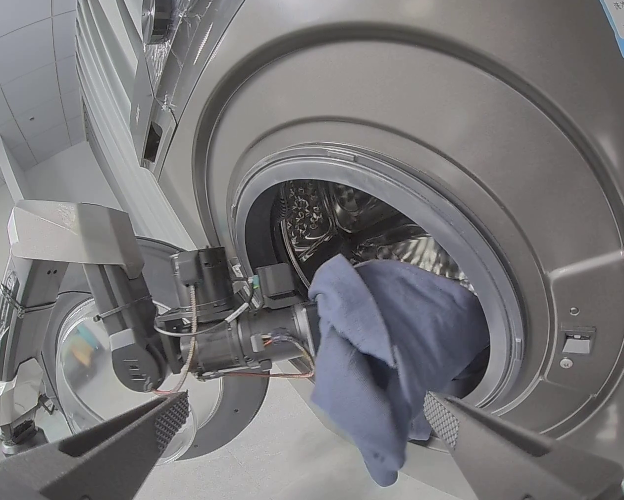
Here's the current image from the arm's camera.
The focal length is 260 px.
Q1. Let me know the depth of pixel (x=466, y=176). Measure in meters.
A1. 0.114

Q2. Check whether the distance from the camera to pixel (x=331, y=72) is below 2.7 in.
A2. No

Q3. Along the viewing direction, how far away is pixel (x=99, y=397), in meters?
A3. 0.329

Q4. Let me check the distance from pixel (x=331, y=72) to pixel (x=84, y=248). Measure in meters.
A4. 0.244

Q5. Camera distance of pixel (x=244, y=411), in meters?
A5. 0.407

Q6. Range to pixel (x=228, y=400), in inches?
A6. 15.4

